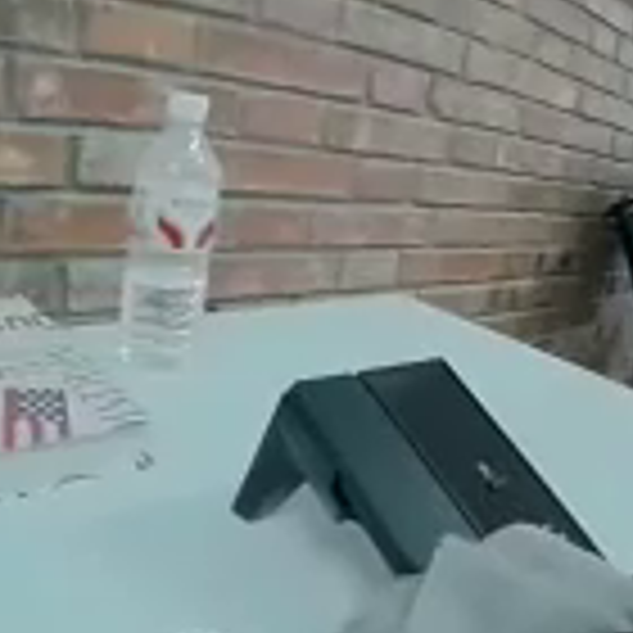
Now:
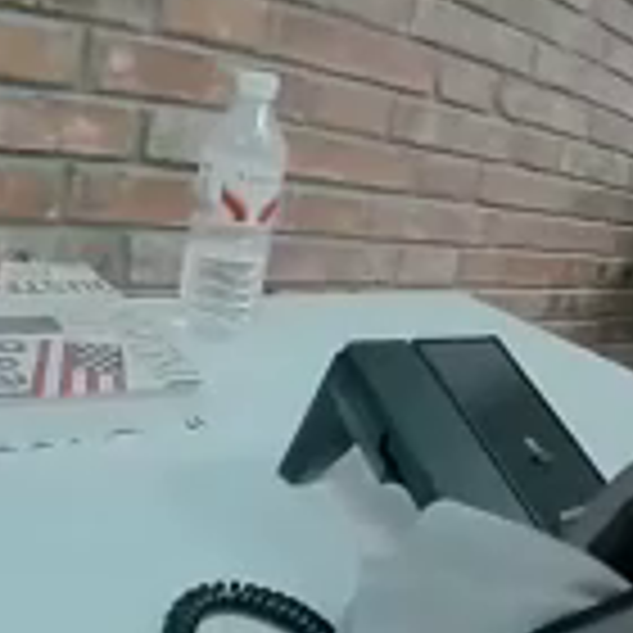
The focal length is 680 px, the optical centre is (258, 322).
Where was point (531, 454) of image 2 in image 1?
[484, 480]
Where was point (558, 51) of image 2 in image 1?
[488, 48]
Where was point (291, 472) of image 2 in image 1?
[244, 508]
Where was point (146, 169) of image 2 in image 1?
[79, 195]
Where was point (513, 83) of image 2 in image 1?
[444, 83]
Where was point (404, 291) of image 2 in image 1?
[346, 298]
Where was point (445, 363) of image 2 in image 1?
[393, 395]
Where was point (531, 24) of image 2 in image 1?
[460, 23]
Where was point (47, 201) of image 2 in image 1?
out of view
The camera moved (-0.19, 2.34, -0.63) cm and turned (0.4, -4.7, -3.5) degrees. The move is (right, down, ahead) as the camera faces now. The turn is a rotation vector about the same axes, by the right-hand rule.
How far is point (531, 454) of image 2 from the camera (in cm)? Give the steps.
In image 1: (484, 480)
Lens distortion: too large to triangulate
Depth ~ 32.6 cm
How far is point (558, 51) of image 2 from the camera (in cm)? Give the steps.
In image 1: (488, 48)
Lens distortion: too large to triangulate
Depth ~ 88.3 cm
